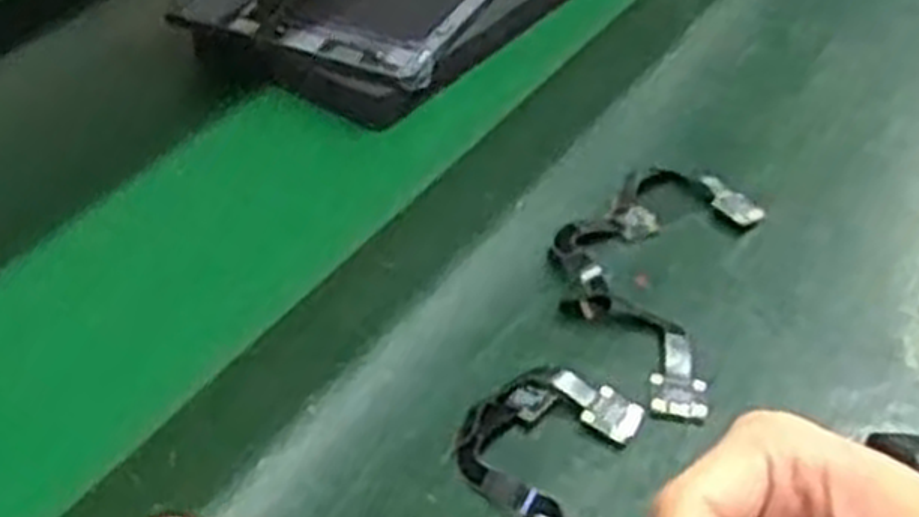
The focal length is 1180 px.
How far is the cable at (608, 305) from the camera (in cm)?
52.4
